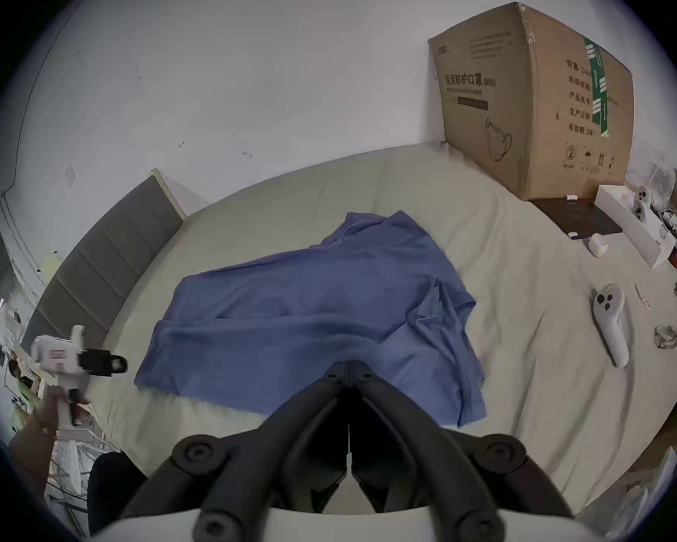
The point at (347,315) is at a depth of 30.5 cm.
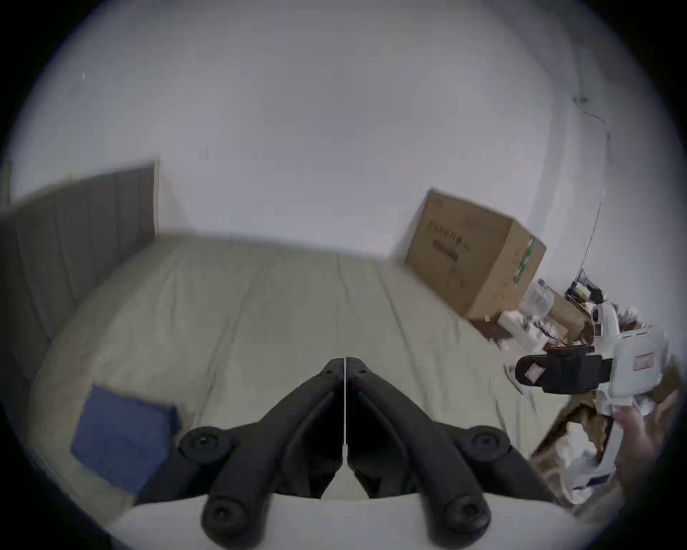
The point at (427,284) is at a depth of 107.6 cm.
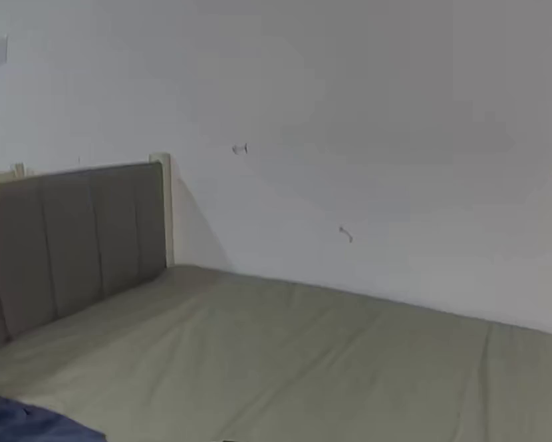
The point at (13,363) is at a depth of 58.5 cm.
